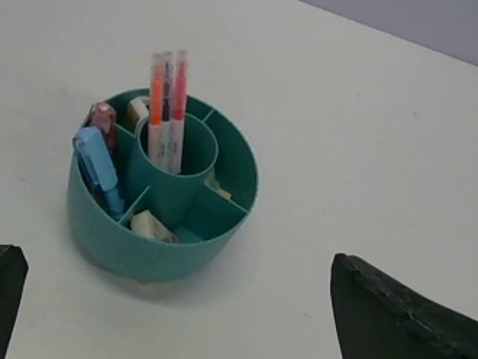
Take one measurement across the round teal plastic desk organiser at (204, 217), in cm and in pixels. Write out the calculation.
Actual span ≈ 16.4 cm
Edge pixels: (84, 251), (241, 135)
Apparent span = √((241 − 84)² + (251 − 135)²) = 195 px
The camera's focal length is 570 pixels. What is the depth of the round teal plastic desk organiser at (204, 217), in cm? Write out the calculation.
Distance from the camera = focal length × actual span ÷ apparent span = 570 × 16.4 ÷ 195 = 47.9 cm
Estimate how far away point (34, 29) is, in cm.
60.5
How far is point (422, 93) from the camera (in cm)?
74.5
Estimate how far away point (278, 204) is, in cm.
57.6
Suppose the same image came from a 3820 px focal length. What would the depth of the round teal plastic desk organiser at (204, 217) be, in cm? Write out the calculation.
Distance from the camera = focal length × actual span ÷ apparent span = 3820 × 16.4 ÷ 195 = 321.3 cm
